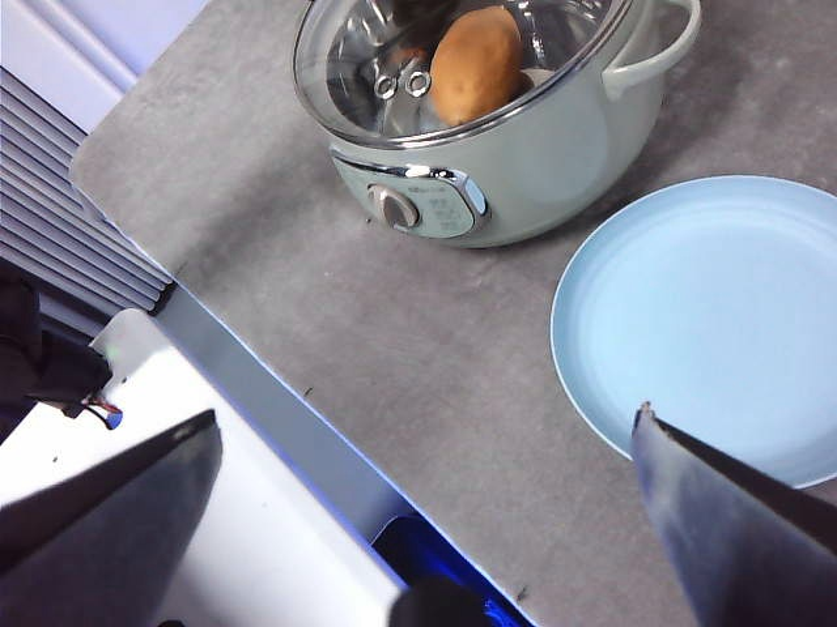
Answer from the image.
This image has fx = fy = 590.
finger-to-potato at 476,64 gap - 13.2 inches
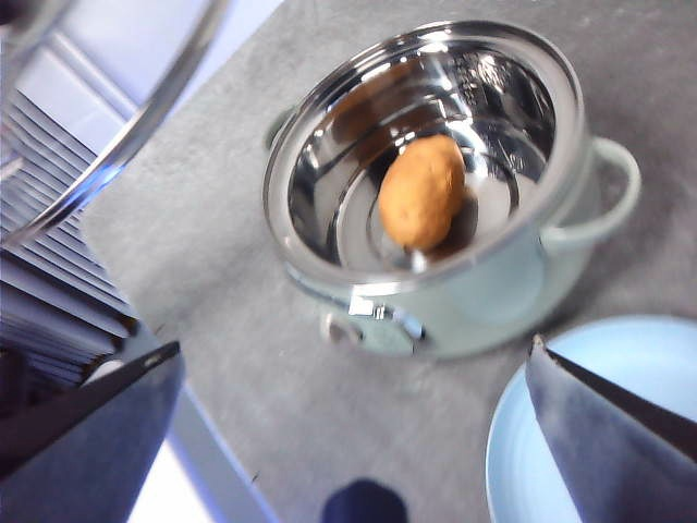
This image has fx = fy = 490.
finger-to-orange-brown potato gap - 9.8 inches
